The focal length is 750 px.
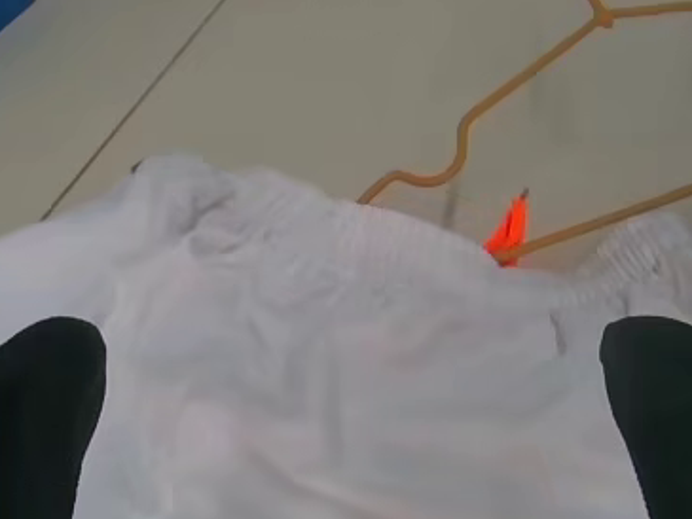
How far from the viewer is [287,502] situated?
219mm

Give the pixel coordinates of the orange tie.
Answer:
(507, 230)

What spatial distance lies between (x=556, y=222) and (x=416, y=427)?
12.8 centimetres

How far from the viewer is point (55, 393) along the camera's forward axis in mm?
84

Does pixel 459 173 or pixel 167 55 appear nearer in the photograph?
pixel 459 173

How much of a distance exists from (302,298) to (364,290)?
2.4cm

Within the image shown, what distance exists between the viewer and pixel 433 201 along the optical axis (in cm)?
34.7

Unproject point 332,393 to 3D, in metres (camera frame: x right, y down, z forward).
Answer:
(-0.005, 0.045, 0.249)

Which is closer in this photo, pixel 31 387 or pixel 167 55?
pixel 31 387

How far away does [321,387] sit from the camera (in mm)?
252

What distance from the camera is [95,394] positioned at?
0.314ft

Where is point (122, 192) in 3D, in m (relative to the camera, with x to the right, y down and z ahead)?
(-0.108, -0.032, 0.357)

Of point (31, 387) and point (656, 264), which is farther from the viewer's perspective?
point (656, 264)

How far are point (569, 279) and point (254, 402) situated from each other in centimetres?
12.5

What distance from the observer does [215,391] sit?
25.8 centimetres

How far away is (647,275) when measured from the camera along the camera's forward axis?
280 mm

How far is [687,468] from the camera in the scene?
0.08 metres

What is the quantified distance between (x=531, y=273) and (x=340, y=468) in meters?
0.11
